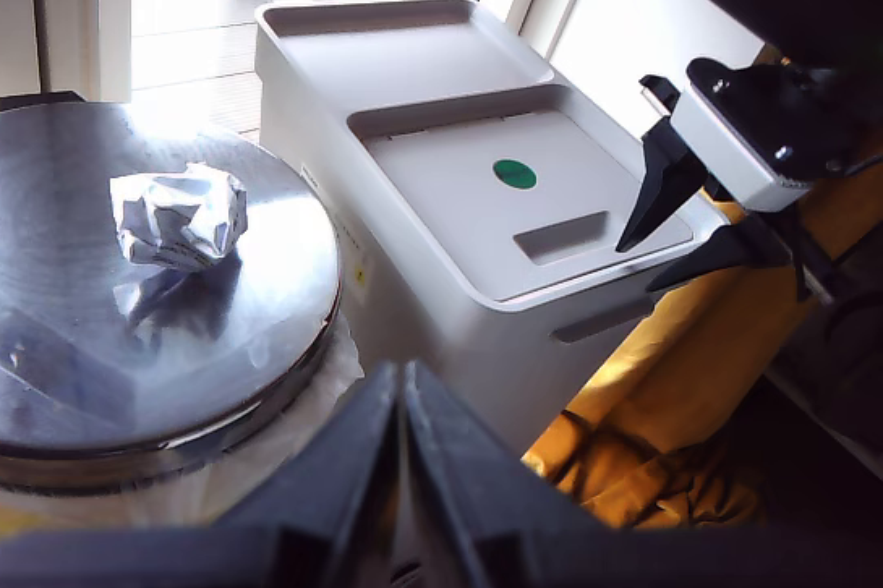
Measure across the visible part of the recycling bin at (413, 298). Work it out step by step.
Physical size: about 38.8 cm
Edge pixels: (256, 42), (616, 348)
Size in pixels = sqrt((616 - 256)^2 + (348 - 42)^2) = 472 px
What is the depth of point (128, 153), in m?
0.50
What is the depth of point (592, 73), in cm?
115.5
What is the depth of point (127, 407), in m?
0.36
